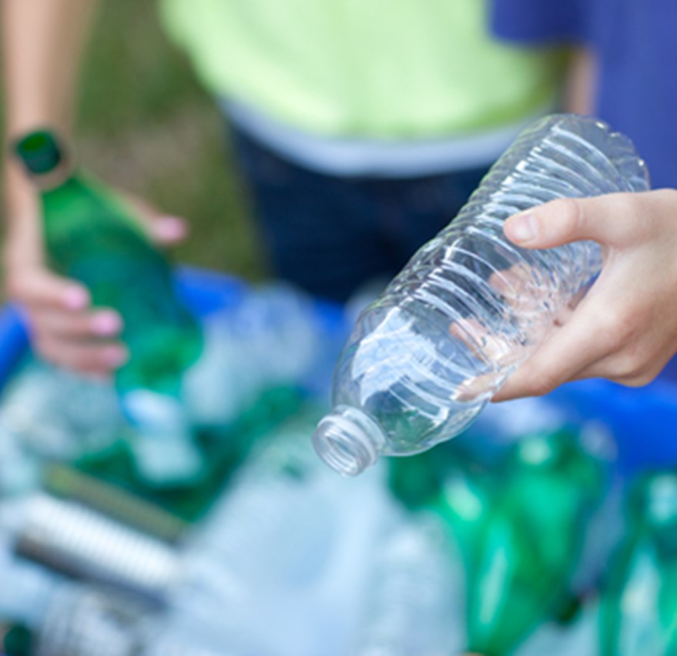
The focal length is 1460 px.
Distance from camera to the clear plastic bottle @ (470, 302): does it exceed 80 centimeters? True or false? false
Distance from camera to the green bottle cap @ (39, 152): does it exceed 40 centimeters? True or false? true
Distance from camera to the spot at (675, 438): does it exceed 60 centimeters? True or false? true
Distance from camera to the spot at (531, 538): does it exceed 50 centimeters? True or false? true
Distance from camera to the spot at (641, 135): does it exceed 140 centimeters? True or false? false
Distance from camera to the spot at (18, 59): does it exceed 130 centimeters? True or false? false
